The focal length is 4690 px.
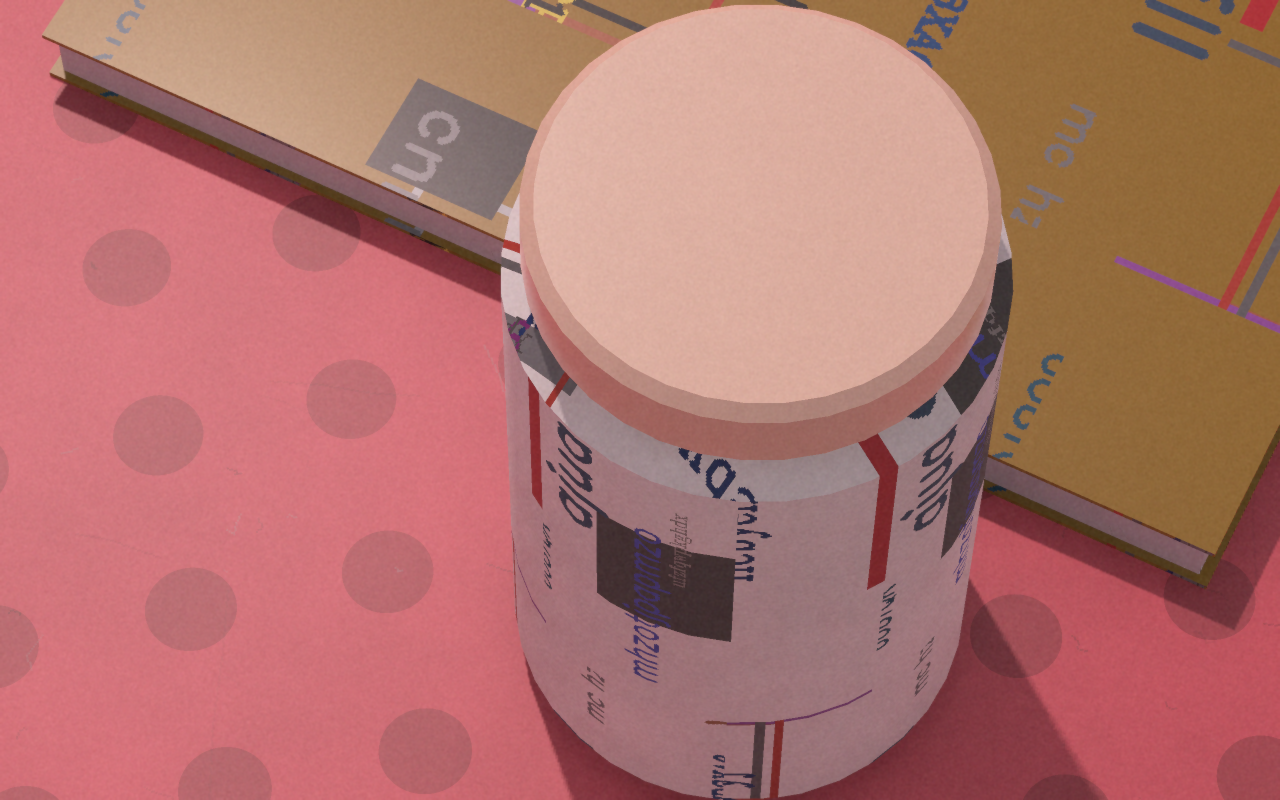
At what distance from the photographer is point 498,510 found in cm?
76.9

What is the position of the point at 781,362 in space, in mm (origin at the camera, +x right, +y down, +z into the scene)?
(19, -5, 633)

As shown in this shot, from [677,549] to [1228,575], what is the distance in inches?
5.37

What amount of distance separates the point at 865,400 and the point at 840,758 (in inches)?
4.53

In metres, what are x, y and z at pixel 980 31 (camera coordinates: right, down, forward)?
(0.058, -0.063, 0.798)

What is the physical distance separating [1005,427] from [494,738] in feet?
0.32

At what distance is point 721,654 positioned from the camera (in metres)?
0.69

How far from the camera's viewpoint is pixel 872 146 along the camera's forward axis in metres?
0.65

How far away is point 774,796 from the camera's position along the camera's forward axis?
73.9cm

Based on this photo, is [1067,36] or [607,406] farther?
[1067,36]

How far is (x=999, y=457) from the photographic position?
0.76 metres

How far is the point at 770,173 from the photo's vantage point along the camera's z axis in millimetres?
647

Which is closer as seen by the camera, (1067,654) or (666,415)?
(666,415)

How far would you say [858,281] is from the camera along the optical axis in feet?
2.10

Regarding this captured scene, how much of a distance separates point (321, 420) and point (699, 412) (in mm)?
158

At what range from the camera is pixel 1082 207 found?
78.2cm

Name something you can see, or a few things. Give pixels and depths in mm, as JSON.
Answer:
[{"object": "jar", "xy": [750, 396], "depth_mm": 631}]

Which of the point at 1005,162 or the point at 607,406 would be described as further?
the point at 1005,162
